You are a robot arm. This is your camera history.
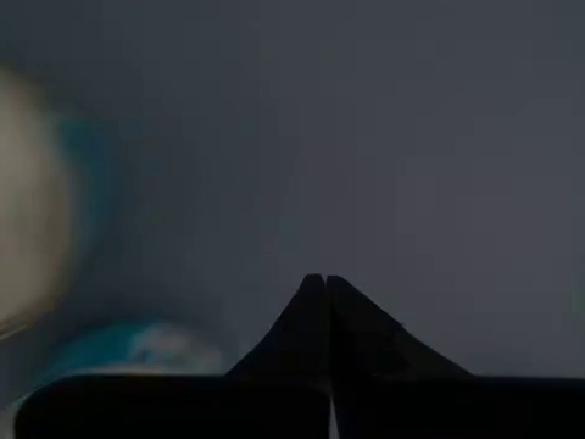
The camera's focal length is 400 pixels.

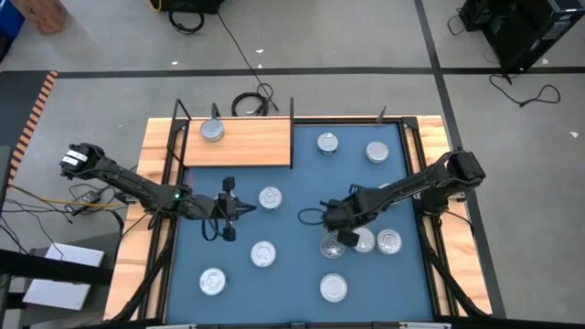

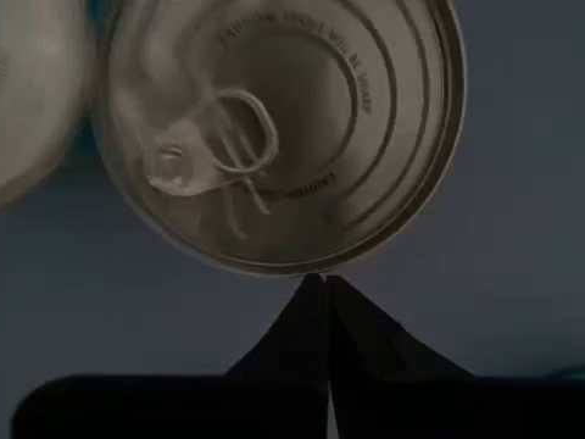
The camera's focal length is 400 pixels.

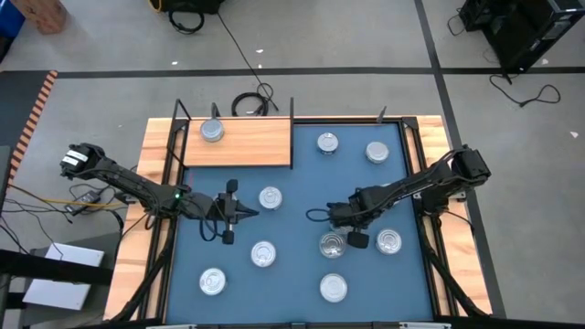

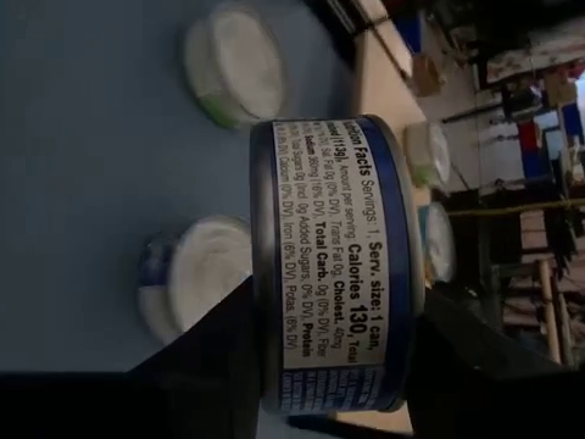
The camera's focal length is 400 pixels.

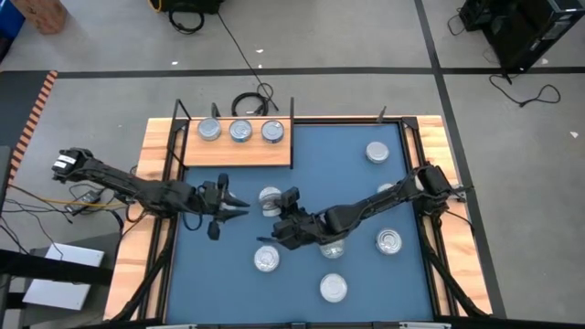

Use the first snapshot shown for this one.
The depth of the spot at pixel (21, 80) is 12 centimeters.
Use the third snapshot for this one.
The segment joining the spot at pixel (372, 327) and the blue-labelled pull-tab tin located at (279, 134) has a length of 5 centimeters.
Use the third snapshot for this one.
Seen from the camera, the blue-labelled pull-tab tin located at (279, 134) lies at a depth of 10 centimeters.
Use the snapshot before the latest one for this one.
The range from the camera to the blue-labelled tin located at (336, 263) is 8 centimeters.
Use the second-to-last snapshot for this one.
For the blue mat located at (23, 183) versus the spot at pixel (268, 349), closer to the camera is the spot at pixel (268, 349).
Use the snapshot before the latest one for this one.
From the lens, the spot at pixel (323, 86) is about 43 centimeters away.
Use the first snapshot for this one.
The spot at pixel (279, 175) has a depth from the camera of 15 centimeters.
